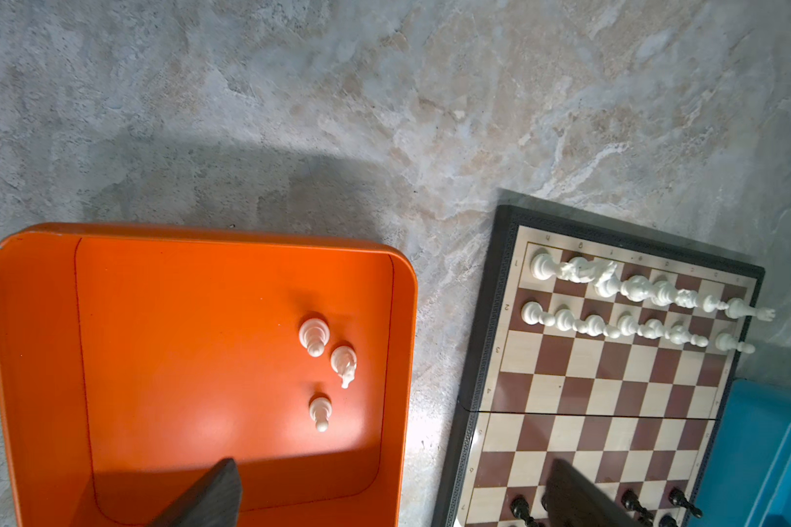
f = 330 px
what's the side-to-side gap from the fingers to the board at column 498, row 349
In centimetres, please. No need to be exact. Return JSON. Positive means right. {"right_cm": 8}
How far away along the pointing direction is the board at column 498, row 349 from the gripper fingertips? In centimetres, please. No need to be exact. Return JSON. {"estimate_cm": 14}
